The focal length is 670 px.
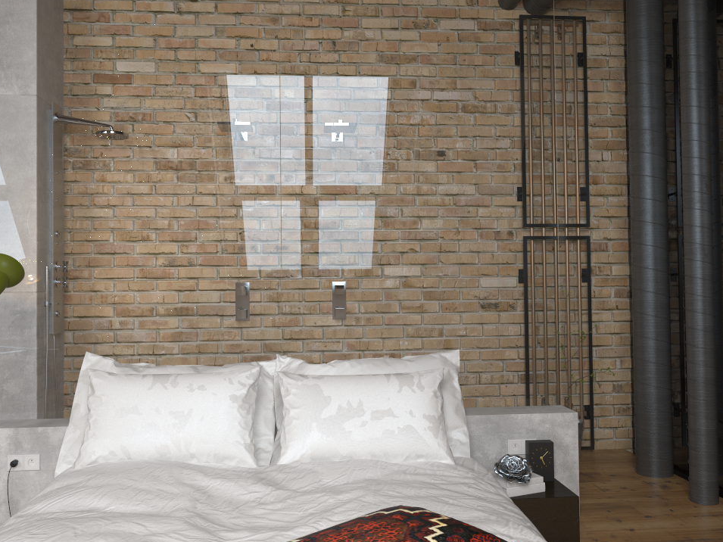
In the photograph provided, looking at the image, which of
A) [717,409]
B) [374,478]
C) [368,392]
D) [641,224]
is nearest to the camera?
[374,478]

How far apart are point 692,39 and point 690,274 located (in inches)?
46.9

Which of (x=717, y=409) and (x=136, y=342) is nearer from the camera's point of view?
(x=136, y=342)

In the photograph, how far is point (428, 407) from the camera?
2.78m

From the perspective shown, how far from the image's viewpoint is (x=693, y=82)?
11.1 ft

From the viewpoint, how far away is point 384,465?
260 centimetres

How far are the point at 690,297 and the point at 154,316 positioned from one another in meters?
2.68

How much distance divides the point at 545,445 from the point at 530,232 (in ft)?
3.46

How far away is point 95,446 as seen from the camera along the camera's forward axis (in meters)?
2.61

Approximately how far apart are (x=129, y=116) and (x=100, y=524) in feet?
6.64

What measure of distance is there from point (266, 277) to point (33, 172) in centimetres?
122

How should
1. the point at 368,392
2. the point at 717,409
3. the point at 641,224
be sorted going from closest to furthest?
the point at 368,392, the point at 717,409, the point at 641,224

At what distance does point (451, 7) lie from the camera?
3426 mm

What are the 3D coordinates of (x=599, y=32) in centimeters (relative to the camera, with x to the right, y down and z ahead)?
(163, -163, 459)

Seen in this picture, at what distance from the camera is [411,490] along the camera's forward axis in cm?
224

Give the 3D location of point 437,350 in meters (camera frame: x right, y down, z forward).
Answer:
(0.38, 0.40, 3.37)

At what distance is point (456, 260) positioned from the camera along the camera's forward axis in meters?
3.39

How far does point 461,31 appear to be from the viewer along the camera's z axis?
135 inches

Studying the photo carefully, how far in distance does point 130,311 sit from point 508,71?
224 cm

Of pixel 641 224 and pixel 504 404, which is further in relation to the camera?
pixel 641 224

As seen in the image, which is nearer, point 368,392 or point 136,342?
point 368,392

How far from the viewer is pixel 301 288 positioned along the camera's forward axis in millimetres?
3326

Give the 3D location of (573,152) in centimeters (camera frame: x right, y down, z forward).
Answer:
(141, -79, 446)
